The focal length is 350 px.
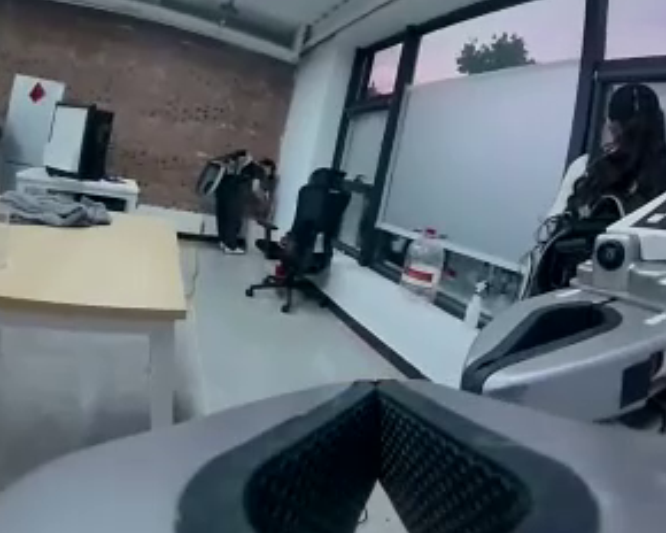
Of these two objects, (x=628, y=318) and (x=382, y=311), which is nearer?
(x=628, y=318)

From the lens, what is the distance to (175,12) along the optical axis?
3166 millimetres

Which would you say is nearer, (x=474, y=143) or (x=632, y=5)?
(x=632, y=5)

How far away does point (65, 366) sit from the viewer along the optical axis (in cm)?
164.0

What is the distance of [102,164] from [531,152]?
2831 mm

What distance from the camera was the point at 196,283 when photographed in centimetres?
314.1

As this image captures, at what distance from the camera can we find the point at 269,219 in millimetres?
4739

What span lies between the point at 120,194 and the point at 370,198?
204.5 cm

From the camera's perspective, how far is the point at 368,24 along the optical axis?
2.901 meters

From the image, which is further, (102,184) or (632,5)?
(102,184)

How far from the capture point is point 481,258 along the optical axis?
6.883ft

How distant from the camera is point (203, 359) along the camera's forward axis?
6.766ft

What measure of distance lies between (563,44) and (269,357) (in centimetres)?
266.7

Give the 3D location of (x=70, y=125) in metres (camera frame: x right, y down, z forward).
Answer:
(-1.688, -0.827, 1.836)

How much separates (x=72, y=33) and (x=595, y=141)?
203.09 inches

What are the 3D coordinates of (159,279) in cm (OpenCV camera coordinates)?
(-44.9, 4.0, 87.3)

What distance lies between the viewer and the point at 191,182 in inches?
169.85

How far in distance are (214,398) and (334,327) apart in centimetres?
127.4

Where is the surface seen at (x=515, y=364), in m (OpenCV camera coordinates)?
(0.072, 0.041, 0.127)

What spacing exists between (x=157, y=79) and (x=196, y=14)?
0.926 m

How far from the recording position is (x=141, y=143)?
3870 mm

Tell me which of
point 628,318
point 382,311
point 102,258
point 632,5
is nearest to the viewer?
point 628,318

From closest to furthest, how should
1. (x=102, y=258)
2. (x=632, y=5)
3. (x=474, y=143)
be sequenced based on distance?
(x=102, y=258) < (x=632, y=5) < (x=474, y=143)
